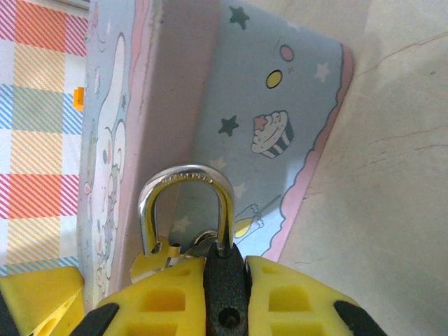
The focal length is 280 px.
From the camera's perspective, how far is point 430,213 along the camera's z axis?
79 mm

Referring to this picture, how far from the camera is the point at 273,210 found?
11.4 cm

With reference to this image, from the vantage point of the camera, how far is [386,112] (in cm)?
9.1

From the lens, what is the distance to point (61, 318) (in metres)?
0.156

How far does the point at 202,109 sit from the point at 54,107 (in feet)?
2.018

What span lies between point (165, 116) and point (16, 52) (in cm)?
64.7

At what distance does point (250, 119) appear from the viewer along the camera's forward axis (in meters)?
0.087

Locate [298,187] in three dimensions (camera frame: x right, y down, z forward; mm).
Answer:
(32, 8, 114)

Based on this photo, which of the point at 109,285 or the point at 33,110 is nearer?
the point at 109,285

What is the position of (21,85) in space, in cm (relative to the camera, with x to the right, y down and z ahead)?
(-39.8, -16.8, 54.5)

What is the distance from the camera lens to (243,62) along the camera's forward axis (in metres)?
0.077

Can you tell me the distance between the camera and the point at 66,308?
0.156 metres

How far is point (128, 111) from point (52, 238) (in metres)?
0.604

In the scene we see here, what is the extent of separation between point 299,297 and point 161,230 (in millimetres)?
45

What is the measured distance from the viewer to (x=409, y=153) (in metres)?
0.084

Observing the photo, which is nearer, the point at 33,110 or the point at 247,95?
the point at 247,95

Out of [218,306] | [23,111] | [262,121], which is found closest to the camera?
[218,306]

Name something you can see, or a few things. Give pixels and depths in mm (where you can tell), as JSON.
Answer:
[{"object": "padlock", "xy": [224, 287], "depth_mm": 73}, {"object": "silvery shackle", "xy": [185, 175], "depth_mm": 73}, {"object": "small yellow scrap", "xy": [78, 99]}]
